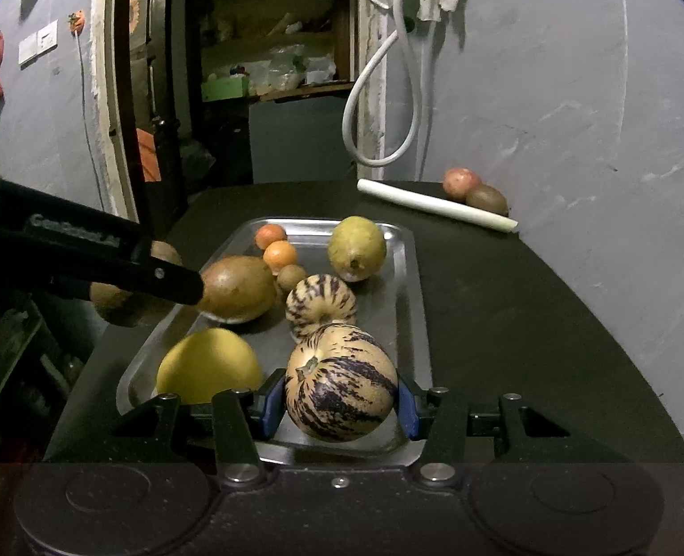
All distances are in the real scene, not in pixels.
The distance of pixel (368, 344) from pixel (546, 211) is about 35.6cm.
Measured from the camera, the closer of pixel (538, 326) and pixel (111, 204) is pixel (538, 326).
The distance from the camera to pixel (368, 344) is 12.0cm.
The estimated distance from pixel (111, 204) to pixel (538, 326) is 103.3cm.
